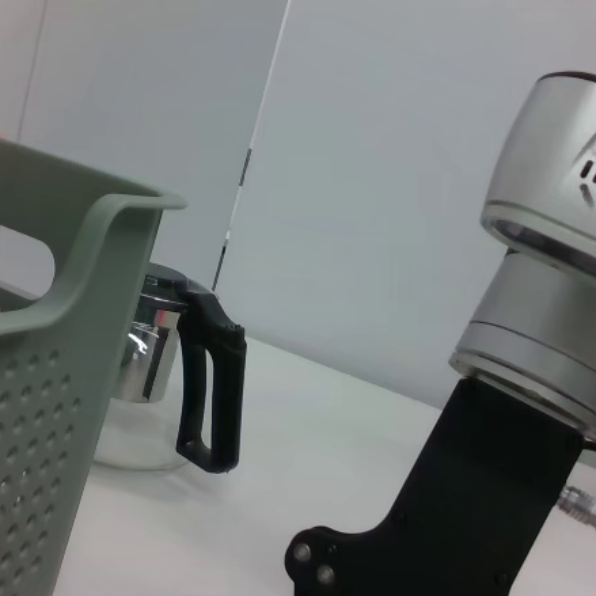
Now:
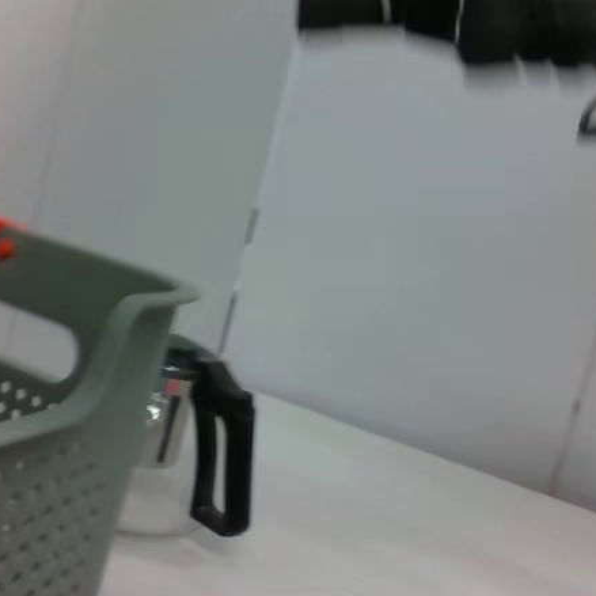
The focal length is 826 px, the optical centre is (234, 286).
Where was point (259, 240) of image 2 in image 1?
[253, 182]
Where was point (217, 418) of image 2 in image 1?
[205, 351]
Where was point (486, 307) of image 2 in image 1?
[484, 254]
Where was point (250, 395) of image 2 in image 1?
[241, 329]
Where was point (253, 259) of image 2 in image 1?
[246, 202]
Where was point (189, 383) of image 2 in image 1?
[177, 315]
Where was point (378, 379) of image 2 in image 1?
[370, 326]
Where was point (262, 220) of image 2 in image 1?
[257, 161]
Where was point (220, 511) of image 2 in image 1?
[207, 446]
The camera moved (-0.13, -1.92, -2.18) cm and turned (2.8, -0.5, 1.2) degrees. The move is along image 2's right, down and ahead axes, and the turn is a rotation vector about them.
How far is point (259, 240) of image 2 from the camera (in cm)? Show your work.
Match in image 1: (253, 182)
Lens distortion: small
With the camera's turn undone = (253, 182) rotated by (-2.8, 0.5, -1.2) degrees = (258, 222)
Disparity in y = 222 - 240 = -18 px
Pixels from centre = 222 - 286 = -64 px
Depth = (focal length × move down - pixels from centre × move ahead) / disparity = (826 × (-1.92) - (-64) × (-2.18)) / (-18) = (-1585.92 - 139.52) / (-18) = -1725.44 / (-18) = 95.9 cm
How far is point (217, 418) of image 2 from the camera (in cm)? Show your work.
Match in image 1: (205, 351)
Lens distortion: small
With the camera's turn undone = (205, 351) rotated by (-2.8, 0.5, -1.2) degrees = (214, 392)
Disparity in y = 392 - 418 = -26 px
Pixels from centre = 392 - 286 = 106 px
Depth = (focal length × move down - pixels from centre × move ahead) / disparity = (826 × (-1.92) - 106 × (-2.18)) / (-26) = (-1585.92 - (-231.08)) / (-26) = -1354.84 / (-26) = 52.1 cm
